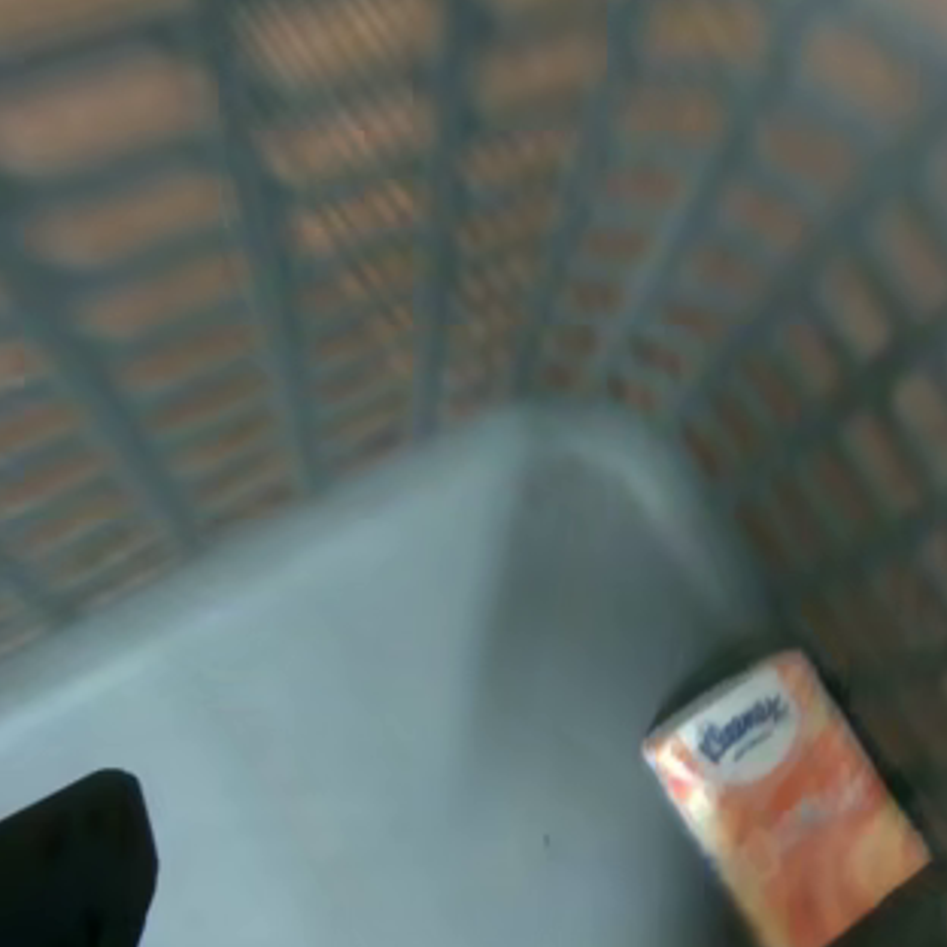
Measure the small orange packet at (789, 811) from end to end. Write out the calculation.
True size ≈ 7.7 cm
Opposite edges: (712, 689), (857, 917)
Size in pixels = √((857 - 712)² + (917 - 689)²) = 270 px
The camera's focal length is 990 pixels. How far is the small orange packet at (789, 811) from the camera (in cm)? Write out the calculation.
Depth = focal length · true size / size in pixels = 990 · 7.7 / 270 = 28.2 cm
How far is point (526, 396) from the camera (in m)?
0.31
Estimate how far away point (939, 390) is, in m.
0.22
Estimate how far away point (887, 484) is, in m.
0.25
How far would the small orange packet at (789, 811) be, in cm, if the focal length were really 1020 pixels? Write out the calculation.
Depth = focal length · true size / size in pixels = 1020 · 7.7 / 270 = 29.1 cm
